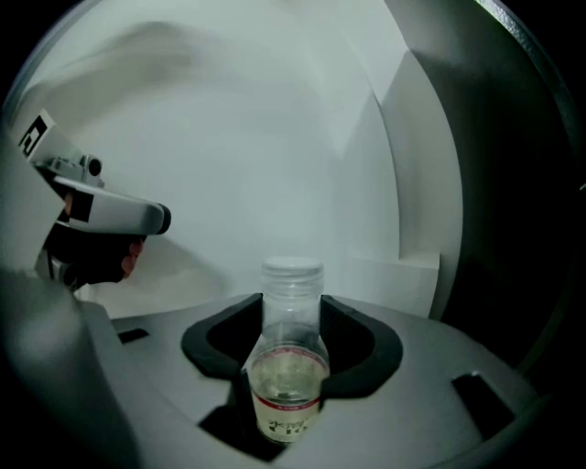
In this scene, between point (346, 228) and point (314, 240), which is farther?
point (346, 228)

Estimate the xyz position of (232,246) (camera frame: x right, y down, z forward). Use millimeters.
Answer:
(-109, 29, 236)

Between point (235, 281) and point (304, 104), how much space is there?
488 millimetres

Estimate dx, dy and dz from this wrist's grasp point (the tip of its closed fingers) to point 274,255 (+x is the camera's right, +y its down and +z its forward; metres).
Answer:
(-0.031, -0.003, 0.173)

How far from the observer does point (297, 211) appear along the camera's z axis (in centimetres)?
31.1

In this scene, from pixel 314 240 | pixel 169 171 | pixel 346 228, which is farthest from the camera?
pixel 346 228

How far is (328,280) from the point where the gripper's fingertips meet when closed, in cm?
29.4

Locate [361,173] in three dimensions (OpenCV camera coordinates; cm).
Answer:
(19.3, -16.1, 34.9)

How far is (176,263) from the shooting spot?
7.23 inches

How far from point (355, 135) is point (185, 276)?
524 millimetres

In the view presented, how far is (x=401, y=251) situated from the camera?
0.32m

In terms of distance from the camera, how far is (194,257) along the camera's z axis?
0.20 metres

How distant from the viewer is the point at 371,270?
1.205ft

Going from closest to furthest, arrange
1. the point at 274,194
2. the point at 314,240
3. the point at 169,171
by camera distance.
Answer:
the point at 169,171 < the point at 274,194 < the point at 314,240

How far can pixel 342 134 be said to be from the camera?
358mm

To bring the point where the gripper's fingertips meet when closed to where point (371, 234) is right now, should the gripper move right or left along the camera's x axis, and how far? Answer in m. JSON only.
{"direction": "right", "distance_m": 0.229}

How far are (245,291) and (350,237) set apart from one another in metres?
0.33

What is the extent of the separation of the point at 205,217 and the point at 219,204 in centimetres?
3.2

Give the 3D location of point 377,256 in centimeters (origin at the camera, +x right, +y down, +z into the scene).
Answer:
(24.0, 7.1, 35.2)

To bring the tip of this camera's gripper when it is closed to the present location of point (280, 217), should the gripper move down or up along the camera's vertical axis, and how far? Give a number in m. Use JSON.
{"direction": "up", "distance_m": 0.081}

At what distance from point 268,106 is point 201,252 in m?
0.34

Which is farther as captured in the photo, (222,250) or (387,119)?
(387,119)

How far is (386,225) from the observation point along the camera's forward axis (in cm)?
32.4

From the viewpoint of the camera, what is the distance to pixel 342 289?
41.1 centimetres

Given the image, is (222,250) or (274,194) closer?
(222,250)

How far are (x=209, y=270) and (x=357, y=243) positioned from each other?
0.39 meters

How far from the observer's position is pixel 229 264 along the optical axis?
23.3 cm
